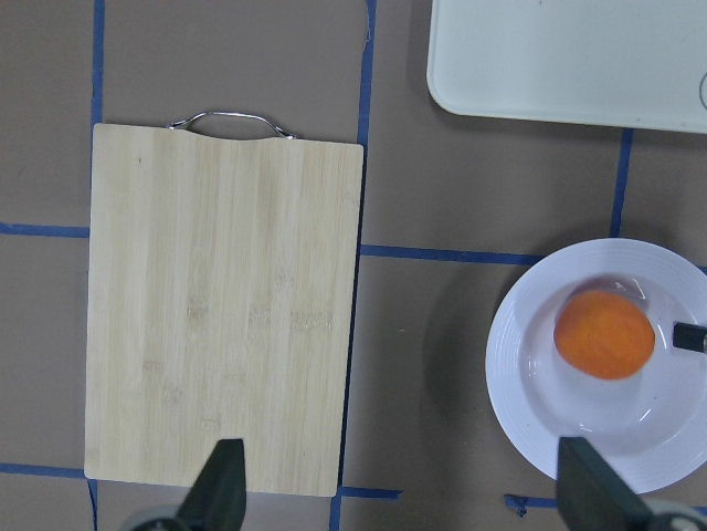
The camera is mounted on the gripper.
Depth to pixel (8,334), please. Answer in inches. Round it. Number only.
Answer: 19
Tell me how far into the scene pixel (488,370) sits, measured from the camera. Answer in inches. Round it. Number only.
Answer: 18
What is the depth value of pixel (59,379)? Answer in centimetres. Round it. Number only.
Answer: 49
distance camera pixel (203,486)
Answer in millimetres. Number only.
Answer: 120
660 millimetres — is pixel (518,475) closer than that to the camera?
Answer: yes
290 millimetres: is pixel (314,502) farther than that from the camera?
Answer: yes
